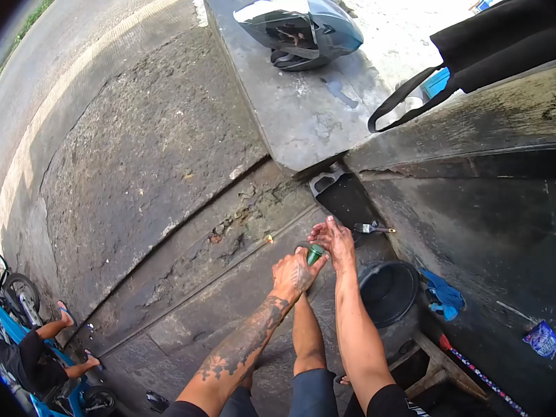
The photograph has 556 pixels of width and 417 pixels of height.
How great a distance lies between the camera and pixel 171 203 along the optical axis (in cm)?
88.8

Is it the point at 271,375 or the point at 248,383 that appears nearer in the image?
the point at 248,383

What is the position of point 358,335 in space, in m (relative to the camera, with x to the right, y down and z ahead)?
(0.145, 0.231, 0.318)

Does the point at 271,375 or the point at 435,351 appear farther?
the point at 271,375

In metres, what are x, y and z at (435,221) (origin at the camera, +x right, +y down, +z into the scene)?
(0.399, 0.033, 0.435)

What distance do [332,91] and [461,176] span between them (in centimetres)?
54.4

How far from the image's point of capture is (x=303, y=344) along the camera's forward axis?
52.0cm

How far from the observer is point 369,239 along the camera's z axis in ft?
2.732

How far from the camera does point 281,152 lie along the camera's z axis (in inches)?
26.37

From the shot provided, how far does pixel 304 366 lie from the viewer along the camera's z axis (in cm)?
42.8

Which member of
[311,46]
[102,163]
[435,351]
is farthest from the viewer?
[102,163]

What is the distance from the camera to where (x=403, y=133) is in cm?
36.9

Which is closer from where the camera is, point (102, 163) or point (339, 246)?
point (339, 246)

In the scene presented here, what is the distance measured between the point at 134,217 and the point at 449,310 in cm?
133.9

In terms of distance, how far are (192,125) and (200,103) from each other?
113mm

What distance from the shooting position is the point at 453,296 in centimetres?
45.6

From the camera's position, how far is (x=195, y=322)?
0.881 m

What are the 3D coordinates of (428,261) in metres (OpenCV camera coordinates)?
(0.508, 0.180, 0.579)

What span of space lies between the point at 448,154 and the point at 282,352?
1.063 meters

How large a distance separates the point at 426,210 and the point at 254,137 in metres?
0.698

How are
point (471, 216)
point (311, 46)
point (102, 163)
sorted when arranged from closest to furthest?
1. point (471, 216)
2. point (311, 46)
3. point (102, 163)

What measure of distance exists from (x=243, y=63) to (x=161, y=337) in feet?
4.415

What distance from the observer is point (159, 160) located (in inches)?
34.44
